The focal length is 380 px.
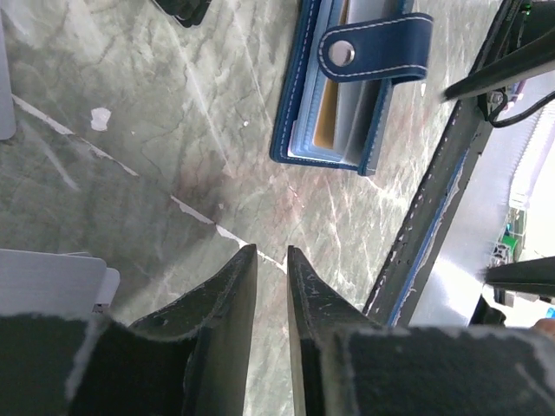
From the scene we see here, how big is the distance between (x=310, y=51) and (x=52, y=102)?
0.351 feet

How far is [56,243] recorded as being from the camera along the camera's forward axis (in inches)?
4.51

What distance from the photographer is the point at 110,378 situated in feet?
0.113

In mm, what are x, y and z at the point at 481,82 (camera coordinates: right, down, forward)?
(76, -47, 136)

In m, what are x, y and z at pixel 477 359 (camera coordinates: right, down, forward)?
(0.017, 0.013, 0.031)

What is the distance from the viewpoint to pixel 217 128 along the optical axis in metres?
0.148

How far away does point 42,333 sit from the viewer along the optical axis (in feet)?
0.110

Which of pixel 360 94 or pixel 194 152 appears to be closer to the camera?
pixel 194 152

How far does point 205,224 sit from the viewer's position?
0.516 feet

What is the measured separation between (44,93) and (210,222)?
0.249 ft

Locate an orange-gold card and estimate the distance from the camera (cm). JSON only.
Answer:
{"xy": [323, 130], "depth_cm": 17.3}

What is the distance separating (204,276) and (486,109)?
14.74 inches

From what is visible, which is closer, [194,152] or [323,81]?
[194,152]

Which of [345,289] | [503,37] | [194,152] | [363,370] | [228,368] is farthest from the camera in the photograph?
[503,37]

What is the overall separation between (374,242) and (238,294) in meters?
0.213

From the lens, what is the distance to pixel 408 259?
14.15 inches

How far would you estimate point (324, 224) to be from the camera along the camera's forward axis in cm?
22.8

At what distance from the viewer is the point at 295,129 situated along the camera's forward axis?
0.568 ft
